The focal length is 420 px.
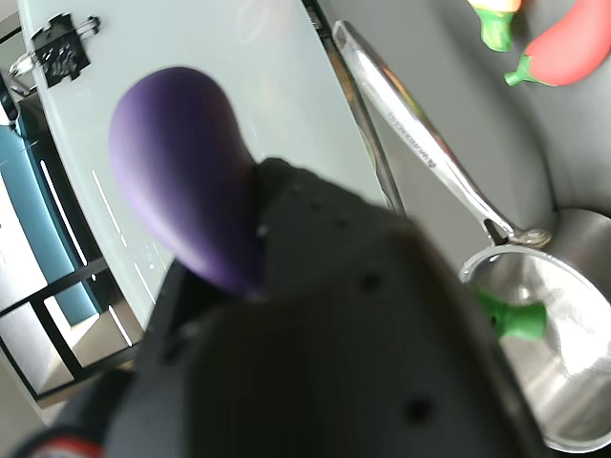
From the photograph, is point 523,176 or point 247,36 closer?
point 523,176

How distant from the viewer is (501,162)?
0.36 m

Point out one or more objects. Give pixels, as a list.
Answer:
- brinjal (180, 171)

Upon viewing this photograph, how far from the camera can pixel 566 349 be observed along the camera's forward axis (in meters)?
0.33

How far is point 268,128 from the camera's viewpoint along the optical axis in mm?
511

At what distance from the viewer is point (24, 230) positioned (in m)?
2.96

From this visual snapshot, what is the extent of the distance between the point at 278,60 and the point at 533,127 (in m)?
0.33

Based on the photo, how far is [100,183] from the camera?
1.490ft

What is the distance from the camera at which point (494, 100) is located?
0.32 metres

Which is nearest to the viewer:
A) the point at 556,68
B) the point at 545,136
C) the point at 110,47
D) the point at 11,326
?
the point at 556,68

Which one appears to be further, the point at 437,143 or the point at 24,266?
the point at 24,266

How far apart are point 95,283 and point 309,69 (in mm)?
3586

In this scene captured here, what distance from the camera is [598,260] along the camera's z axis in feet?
0.69

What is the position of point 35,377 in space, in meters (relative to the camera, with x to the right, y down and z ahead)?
(-2.198, 1.235, 2.682)

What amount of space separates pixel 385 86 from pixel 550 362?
0.32 meters

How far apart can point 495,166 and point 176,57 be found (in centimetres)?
38.7

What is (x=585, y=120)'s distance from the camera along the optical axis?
239mm

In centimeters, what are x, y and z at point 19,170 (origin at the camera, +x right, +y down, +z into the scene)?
(-247.7, -55.0, 294.0)
